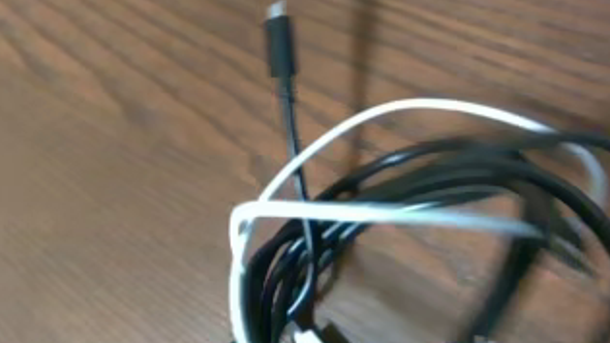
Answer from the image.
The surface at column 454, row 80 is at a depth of 9.8 in.
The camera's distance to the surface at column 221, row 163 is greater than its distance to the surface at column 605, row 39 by 1.8 in.
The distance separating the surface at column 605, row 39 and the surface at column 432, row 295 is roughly 4.1 in.
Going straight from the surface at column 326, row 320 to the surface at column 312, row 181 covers 2.2 in.
